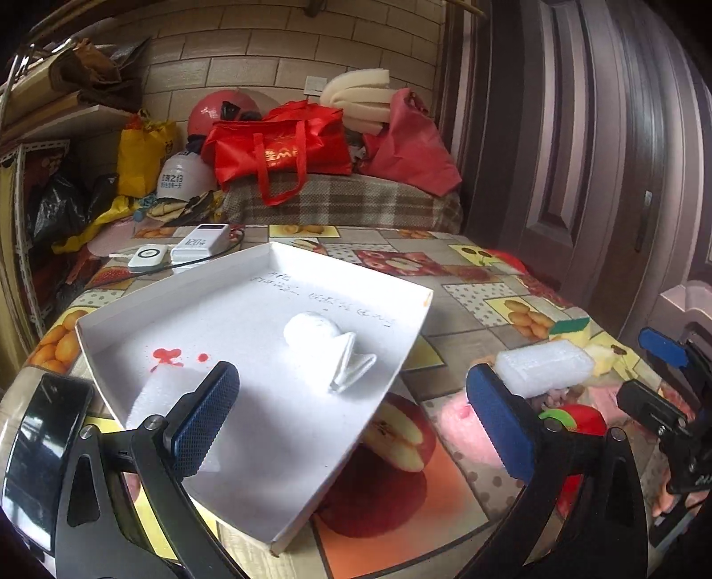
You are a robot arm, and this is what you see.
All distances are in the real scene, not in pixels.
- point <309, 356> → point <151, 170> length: 31.7 inches
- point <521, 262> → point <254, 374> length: 36.5 inches
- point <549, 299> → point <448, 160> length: 20.4 inches
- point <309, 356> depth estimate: 9.0 inches
